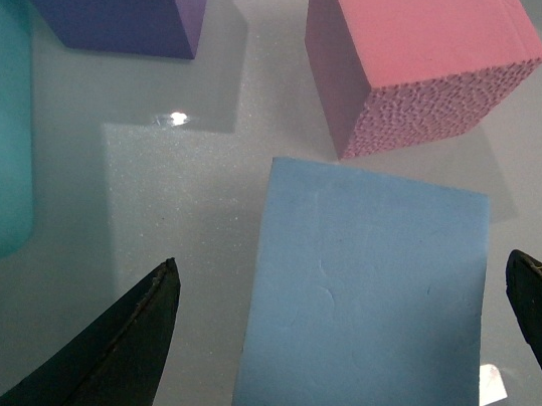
the block z distance from camera: 10 centimeters.
